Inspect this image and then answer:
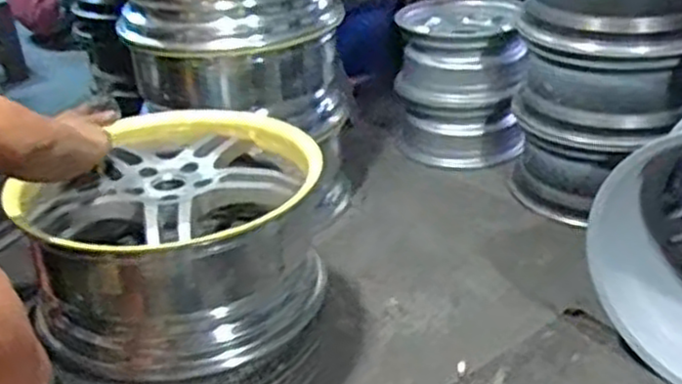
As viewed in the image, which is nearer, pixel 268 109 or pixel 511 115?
pixel 268 109

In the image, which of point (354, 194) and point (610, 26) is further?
point (354, 194)

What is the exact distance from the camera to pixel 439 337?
4.523 feet

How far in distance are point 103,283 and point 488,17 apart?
133.2 centimetres

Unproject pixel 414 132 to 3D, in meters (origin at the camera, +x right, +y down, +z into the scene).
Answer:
(0.193, -0.156, 2.008)

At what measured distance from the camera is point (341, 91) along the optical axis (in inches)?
67.79

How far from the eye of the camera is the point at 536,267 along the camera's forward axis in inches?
59.15

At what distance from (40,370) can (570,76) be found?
1238 mm

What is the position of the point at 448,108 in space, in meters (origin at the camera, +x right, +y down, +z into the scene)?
(0.269, -0.207, 1.914)

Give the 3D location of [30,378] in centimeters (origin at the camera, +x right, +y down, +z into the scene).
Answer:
(-34.1, 20.5, 83.5)

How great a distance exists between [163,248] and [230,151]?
35.5 centimetres

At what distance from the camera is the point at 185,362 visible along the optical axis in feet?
3.698

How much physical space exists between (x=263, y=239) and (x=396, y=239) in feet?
1.997

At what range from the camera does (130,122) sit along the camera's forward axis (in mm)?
1487

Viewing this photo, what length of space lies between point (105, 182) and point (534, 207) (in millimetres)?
962

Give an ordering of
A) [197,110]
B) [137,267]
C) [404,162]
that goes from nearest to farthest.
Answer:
1. [137,267]
2. [197,110]
3. [404,162]

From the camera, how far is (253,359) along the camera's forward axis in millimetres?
1143

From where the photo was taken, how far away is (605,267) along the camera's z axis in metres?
1.231

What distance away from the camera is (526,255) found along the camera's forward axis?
1547mm

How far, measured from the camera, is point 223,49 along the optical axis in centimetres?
159.0

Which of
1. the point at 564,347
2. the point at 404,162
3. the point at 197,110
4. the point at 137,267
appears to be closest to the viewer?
the point at 137,267

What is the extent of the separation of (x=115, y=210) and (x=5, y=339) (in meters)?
0.432

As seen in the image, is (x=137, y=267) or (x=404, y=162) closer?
(x=137, y=267)
